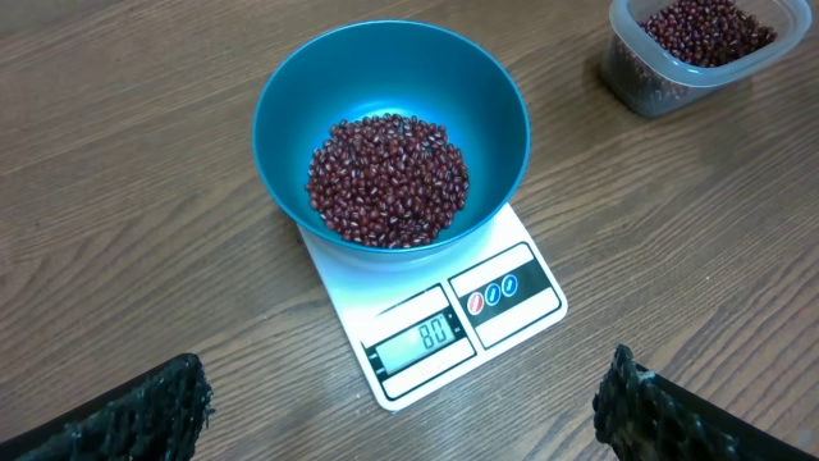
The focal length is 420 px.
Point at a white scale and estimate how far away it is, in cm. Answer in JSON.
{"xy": [439, 309], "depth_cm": 29.0}
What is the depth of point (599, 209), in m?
0.35
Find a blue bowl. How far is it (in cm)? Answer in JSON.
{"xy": [402, 68], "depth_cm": 30.5}
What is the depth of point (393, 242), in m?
0.28
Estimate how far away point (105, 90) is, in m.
0.38
